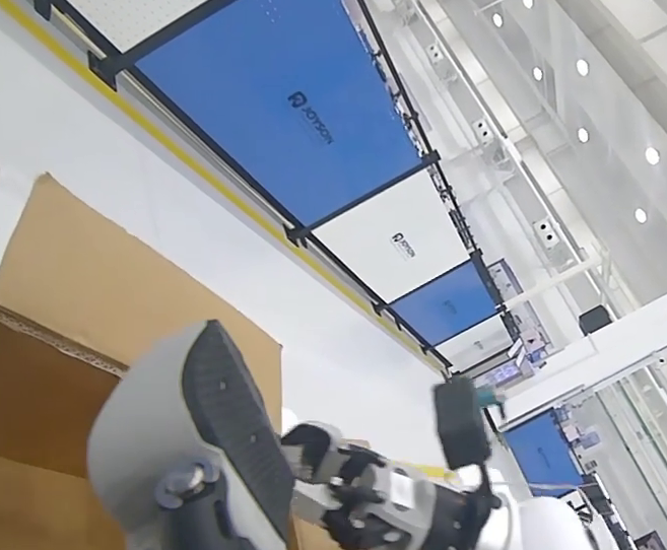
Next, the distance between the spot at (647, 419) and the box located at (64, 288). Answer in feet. approximately 26.3ft
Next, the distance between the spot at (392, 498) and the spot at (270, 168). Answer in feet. approximately 9.5ft
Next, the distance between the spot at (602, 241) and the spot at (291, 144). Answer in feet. approximately 19.8ft
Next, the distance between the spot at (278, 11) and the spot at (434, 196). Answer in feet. approximately 5.5ft
